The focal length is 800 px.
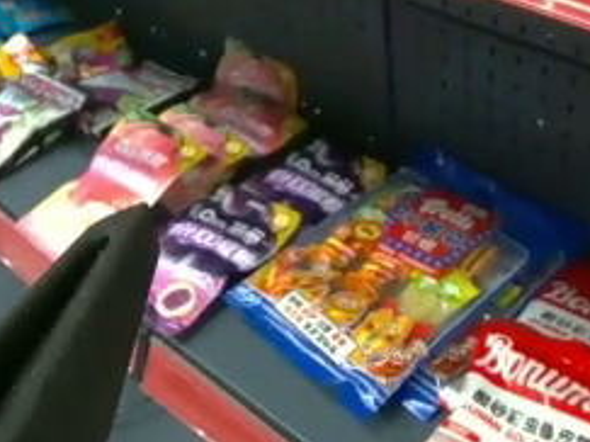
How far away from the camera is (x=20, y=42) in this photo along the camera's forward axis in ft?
3.20

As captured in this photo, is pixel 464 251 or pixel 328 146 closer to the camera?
pixel 464 251

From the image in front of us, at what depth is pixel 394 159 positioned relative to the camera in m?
0.78

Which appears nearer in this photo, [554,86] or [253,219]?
[554,86]

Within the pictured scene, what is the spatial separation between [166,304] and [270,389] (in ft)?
0.38

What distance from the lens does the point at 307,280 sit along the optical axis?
615mm

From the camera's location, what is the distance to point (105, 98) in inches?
35.60

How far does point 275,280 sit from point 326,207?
4.36 inches

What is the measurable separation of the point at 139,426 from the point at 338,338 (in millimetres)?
568

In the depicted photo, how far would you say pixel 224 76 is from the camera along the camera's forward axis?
904mm

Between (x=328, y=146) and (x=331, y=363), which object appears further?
(x=328, y=146)

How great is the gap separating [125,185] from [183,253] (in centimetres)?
10.3

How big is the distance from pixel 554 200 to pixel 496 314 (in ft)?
0.41

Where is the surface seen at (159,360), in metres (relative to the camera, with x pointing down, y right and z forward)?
(0.109, -0.102, 0.634)

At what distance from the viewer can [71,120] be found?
0.86 meters

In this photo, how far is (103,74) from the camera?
3.143 ft

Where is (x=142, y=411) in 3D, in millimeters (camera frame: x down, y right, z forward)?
(250, -193, 1067)

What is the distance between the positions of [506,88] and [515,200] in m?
0.09

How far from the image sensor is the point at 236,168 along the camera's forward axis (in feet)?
2.56

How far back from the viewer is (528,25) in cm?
57.7

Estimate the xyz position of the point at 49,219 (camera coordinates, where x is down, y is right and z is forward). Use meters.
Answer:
(0.001, -0.215, 0.758)
